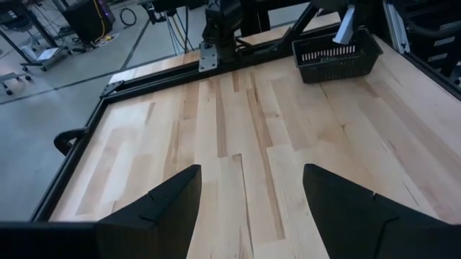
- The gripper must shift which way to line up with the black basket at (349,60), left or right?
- Right, no doubt.
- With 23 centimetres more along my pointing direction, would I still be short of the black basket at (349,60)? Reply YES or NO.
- YES
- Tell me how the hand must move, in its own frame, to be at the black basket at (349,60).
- Move the gripper 20.8 centimetres to the right, 3.2 centimetres up and 35.7 centimetres forward.
